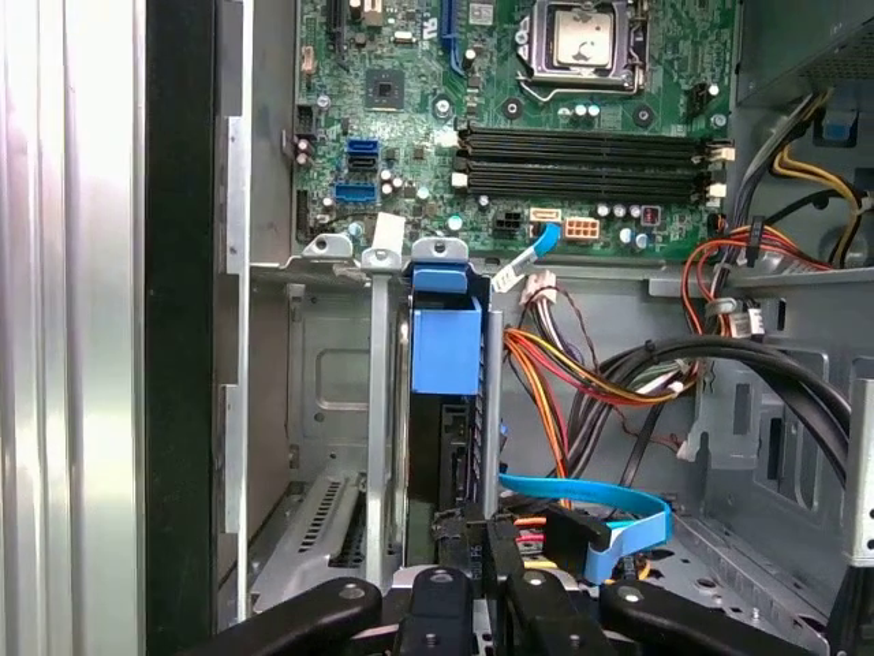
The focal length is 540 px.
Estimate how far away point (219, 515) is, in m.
0.16
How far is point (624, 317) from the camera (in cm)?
32.9
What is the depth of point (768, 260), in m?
0.28
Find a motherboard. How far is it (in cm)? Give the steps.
Position in the image: (486, 122)
Edge pixels: (293, 122), (727, 131)
Span in pixels = √((727 - 293)² + (131 - 122)²) = 434 px
True span ≈ 25.1 cm
Depth = focal length · true span / span in pixels = 540 · 25.1 / 434 = 31.2 cm
